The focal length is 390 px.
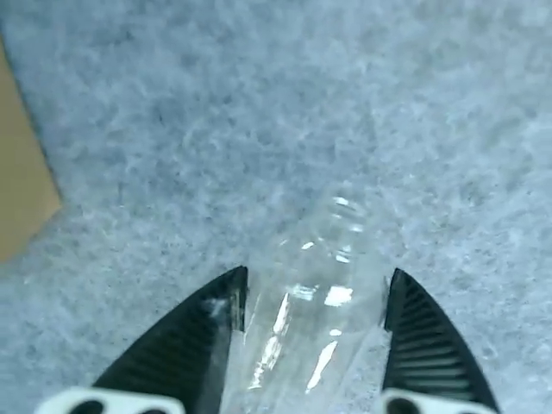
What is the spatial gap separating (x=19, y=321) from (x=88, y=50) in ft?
0.393

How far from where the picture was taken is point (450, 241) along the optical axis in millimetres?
130

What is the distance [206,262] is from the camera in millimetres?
141

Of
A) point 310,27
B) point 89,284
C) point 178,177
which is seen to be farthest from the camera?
point 89,284

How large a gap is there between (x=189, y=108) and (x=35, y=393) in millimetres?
166

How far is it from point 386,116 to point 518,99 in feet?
0.116

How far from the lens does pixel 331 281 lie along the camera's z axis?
13.6 centimetres

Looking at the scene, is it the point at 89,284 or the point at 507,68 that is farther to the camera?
the point at 89,284

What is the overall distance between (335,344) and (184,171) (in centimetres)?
8.5

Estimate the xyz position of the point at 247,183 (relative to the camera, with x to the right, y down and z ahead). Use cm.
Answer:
(-1.2, -0.8, 12.4)

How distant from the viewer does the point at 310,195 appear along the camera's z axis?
125mm

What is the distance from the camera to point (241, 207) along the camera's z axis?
0.129 meters

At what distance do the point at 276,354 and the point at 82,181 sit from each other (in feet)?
0.310

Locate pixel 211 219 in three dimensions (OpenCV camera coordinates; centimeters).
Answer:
(-2.5, 0.4, 13.2)

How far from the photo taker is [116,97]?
11.4cm

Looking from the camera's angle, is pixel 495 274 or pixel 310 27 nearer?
pixel 310 27

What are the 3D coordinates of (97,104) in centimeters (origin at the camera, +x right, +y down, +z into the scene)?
(-5.5, -3.0, 11.5)

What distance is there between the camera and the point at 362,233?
5.13 inches

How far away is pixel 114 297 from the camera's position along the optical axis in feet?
0.499

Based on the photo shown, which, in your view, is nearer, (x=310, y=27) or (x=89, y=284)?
(x=310, y=27)

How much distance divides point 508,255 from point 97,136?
13.8 centimetres

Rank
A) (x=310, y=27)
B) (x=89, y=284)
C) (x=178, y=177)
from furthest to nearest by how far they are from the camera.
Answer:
1. (x=89, y=284)
2. (x=178, y=177)
3. (x=310, y=27)

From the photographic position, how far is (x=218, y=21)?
102 millimetres
